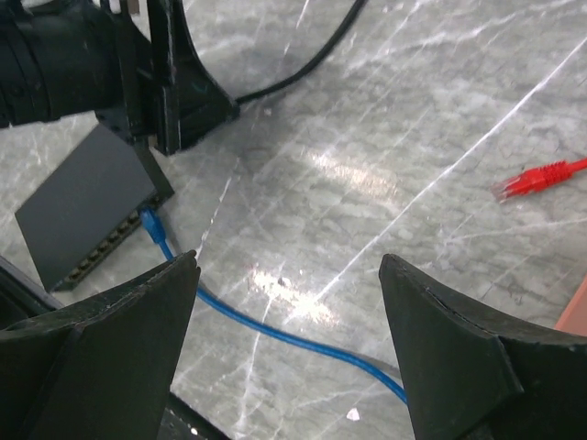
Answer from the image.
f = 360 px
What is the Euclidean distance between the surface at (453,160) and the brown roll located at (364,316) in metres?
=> No brown roll in view, so I can't say.
